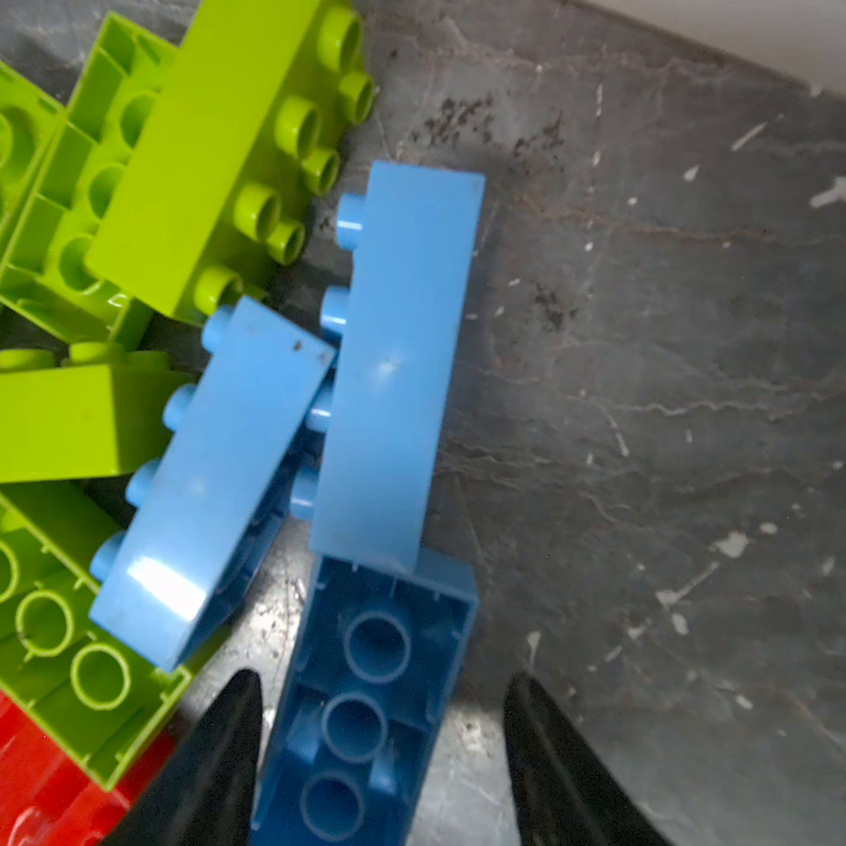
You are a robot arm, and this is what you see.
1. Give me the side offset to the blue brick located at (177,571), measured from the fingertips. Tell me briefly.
About 37 mm to the left.
